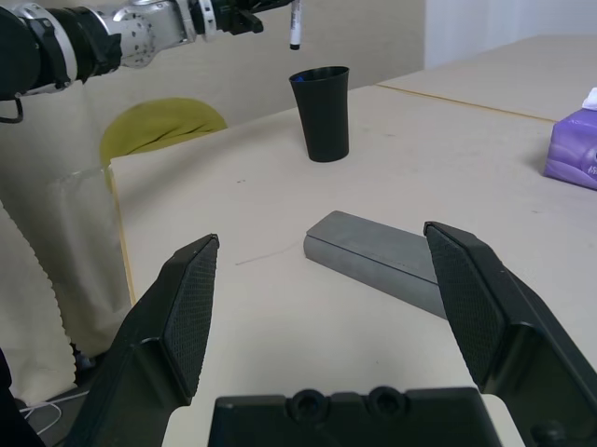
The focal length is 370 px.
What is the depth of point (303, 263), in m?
0.353
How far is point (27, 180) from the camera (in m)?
0.958
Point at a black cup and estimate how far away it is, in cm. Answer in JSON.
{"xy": [320, 88], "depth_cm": 46.9}
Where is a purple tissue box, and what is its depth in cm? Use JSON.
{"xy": [573, 148], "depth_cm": 36.7}
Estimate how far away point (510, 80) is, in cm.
71.6
